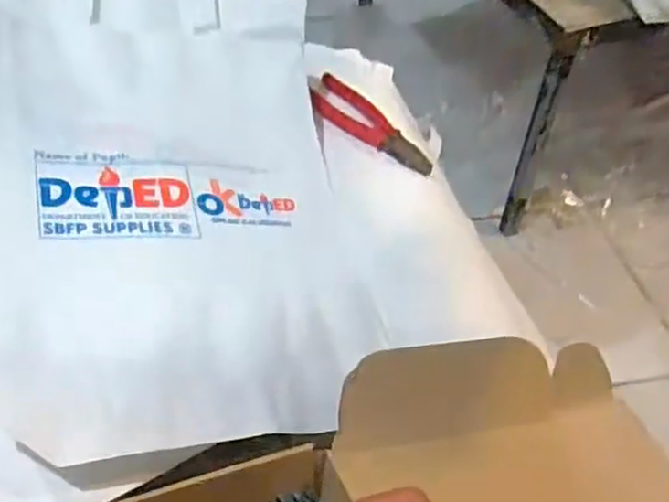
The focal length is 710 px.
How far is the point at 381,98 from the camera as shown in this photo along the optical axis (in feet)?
2.736

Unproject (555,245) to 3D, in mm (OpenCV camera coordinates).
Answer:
(380, 2, 1287)

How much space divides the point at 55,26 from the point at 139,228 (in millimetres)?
231

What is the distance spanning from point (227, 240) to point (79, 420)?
0.201 m

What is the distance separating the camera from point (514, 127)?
1408 mm

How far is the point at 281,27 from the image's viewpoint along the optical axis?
0.749 m

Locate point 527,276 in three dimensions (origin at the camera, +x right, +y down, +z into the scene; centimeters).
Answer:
(32.6, 5.4, 124.9)

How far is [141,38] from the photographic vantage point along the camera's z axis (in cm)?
71.2

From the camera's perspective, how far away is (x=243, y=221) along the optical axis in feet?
2.040

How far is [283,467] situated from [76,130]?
0.361 metres

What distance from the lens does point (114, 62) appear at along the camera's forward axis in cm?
68.9

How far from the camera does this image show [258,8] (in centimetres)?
75.3

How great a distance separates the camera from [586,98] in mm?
1353

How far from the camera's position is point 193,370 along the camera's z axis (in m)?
0.511

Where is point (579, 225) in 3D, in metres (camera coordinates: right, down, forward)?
(0.430, -0.032, 1.317)
